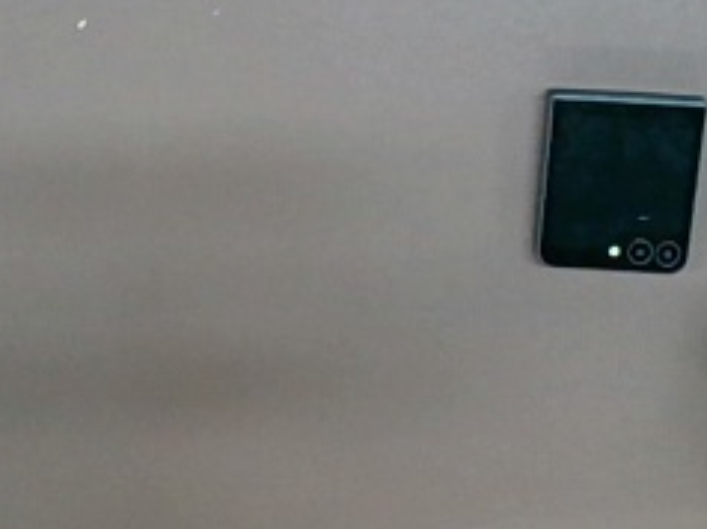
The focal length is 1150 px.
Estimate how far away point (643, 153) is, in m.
0.533
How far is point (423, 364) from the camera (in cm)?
57.3
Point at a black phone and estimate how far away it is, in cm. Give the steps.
Pixel: (619, 153)
Edges: (615, 270), (627, 92)
Apparent size = √((627 − 615)² + (270 − 92)²) = 178 px
Physical size ≈ 8.3 cm
Depth = focal length × physical size / apparent size = 1150 × 8.3 / 178 = 53.6 cm
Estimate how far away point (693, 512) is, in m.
0.586
